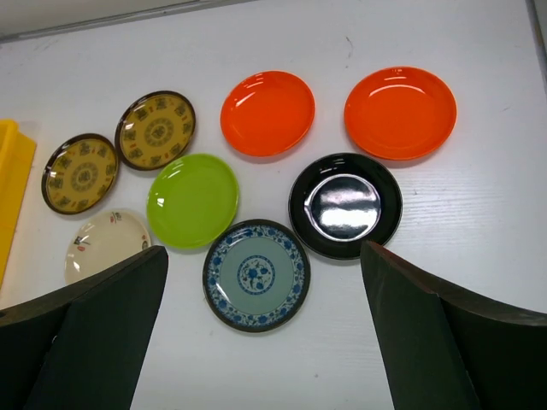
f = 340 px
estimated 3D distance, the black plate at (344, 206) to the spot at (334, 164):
62 millimetres
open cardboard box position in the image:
no open cardboard box in this image
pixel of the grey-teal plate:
(256, 275)
